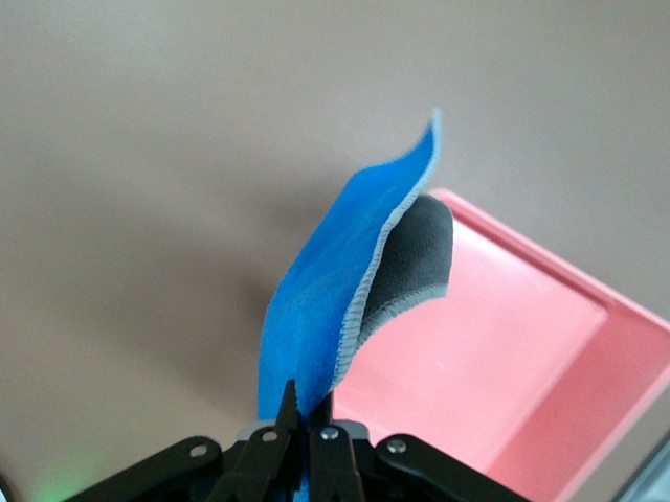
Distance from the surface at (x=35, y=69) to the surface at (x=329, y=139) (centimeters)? It comes to 33.8 cm.
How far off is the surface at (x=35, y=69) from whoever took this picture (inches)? Its depth is about 17.5 in.
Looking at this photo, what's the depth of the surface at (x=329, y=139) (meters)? Somewhere near 0.421 m.
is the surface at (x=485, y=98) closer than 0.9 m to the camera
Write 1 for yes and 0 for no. 1
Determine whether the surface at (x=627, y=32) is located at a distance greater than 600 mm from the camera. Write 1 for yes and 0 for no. 0
